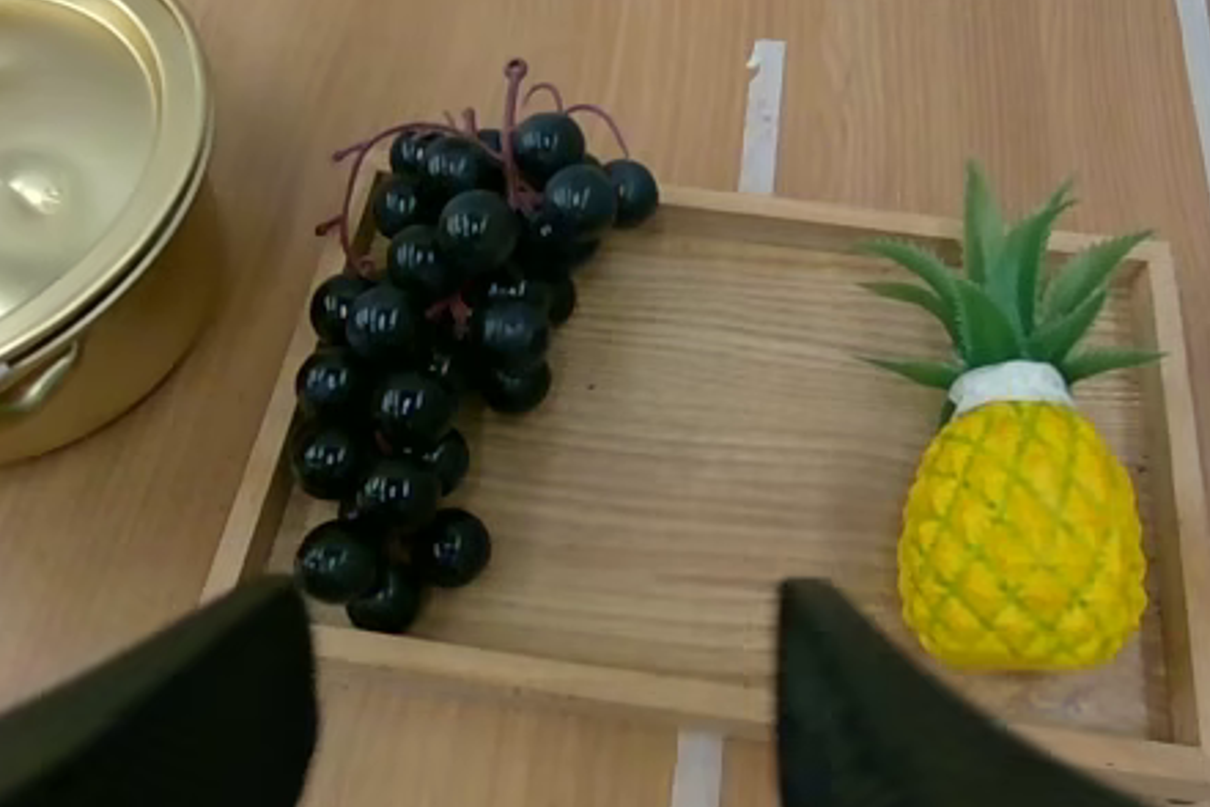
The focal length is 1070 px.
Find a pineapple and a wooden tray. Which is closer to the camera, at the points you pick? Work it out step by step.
Pineapple: at (1019, 536), depth ≈ 23.9 cm
Wooden tray: at (714, 454), depth ≈ 31.1 cm
Depths: 23.9 < 31.1
Answer: pineapple
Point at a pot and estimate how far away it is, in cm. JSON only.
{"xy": [1, 256], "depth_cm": 26.8}
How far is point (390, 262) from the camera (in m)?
0.291
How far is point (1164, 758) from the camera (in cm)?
25.5
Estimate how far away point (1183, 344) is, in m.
0.312
